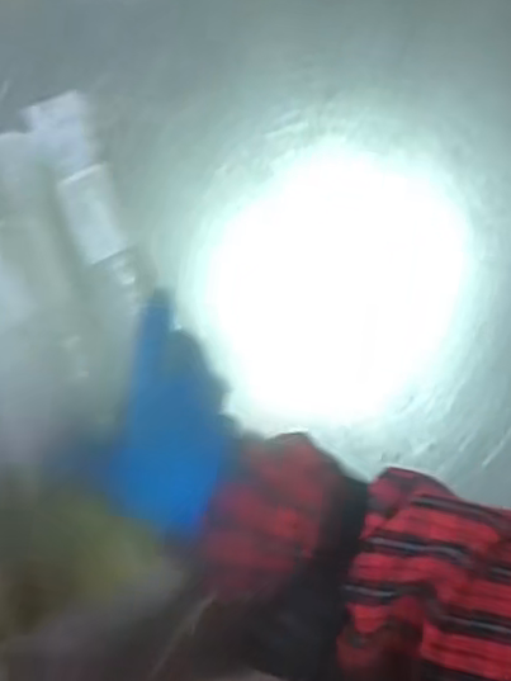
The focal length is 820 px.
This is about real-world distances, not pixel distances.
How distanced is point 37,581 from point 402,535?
0.735ft

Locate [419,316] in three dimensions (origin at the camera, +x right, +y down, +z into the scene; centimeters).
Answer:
(12.3, -1.9, 61.4)

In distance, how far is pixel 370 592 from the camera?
0.41 meters

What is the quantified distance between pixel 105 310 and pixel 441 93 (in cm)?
29.7

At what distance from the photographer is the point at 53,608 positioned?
49.8 cm

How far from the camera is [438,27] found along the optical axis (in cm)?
59.9

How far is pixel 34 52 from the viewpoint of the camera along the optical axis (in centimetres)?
59.8

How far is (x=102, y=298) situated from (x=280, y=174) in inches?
6.68

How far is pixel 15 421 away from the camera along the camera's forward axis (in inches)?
19.92

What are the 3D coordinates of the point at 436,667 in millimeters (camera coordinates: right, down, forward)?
(83, 149, 387)

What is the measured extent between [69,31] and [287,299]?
0.853 feet

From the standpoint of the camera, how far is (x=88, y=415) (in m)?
0.51

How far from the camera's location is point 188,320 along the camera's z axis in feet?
1.97

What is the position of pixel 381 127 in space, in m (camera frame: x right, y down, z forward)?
(0.095, -0.162, 0.609)

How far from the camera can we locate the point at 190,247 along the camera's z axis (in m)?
0.60

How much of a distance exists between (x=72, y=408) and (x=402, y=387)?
24.4cm

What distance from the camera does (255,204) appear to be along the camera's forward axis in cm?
60.9

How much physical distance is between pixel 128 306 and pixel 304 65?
226 millimetres
